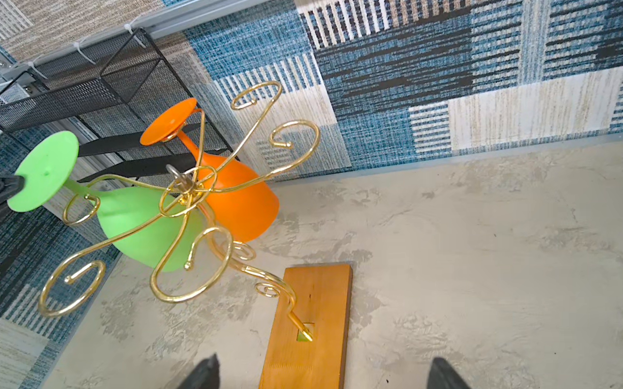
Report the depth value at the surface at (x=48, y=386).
0.647 m

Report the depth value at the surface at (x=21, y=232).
0.718 m

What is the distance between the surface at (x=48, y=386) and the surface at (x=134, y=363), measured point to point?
0.201 m

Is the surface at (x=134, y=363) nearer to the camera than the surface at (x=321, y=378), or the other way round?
the surface at (x=321, y=378)

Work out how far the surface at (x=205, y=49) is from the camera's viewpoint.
0.607 m

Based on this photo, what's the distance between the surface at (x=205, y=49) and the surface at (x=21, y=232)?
0.546 m

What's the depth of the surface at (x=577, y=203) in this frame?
0.482 m

